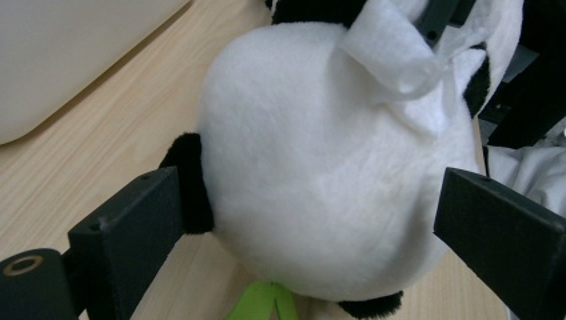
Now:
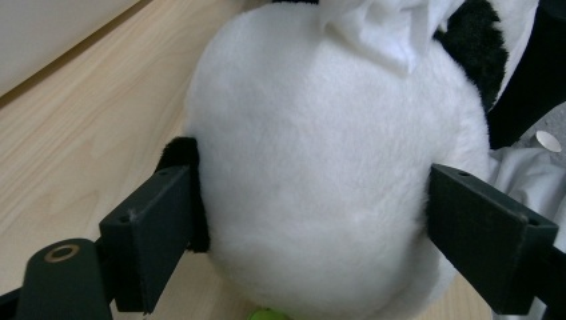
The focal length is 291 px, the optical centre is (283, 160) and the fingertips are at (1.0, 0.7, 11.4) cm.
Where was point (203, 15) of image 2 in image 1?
[227, 27]
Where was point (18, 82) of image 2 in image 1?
[64, 101]
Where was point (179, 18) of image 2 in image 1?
[205, 31]
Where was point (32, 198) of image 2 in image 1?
[87, 198]
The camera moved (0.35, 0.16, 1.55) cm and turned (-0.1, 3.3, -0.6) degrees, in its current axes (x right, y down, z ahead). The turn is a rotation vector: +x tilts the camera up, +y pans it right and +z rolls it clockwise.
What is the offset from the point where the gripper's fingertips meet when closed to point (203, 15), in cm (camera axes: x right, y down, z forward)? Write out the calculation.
Same point in image 1: (227, 27)
Lens distortion: small
Without the rotation = (227, 27) rotated by (0.1, -3.3, 0.6) degrees = (211, 24)
Shift in y = 24 - 15 = 9 px, too small to triangulate
Estimated depth ≈ 26.1 cm
Right of the camera = (x - centre x) × depth / focal length = (203 - 283) × 26.1 / 291 = -7.2 cm
Down from the camera = (y - centre y) × depth / focal length = (15 - 160) × 26.1 / 291 = -13.0 cm
From the fingertips = (right, down, depth) - fingertips = (-7.2, -13.0, 26.1) - (1.0, 0.7, 11.4) = (-8.2, -13.7, 14.7) cm
Would closing now pinch that exact spot? no
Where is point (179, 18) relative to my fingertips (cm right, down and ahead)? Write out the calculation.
Same point in image 1: (205, 31)
Lens distortion: small
Without the rotation = (205, 31) rotated by (0.1, -3.3, 0.6) degrees = (188, 27)
Shift in x = 188 - 179 = 9 px, too small to triangulate
Estimated depth ≈ 25.3 cm
Right of the camera ≈ -9.1 cm
Down from the camera ≈ -12.5 cm
From the fingertips = (right, down, depth) - fingertips = (-9.1, -12.5, 25.3) - (1.0, 0.7, 11.4) = (-10.1, -13.2, 13.9) cm
Would closing now pinch that exact spot? no
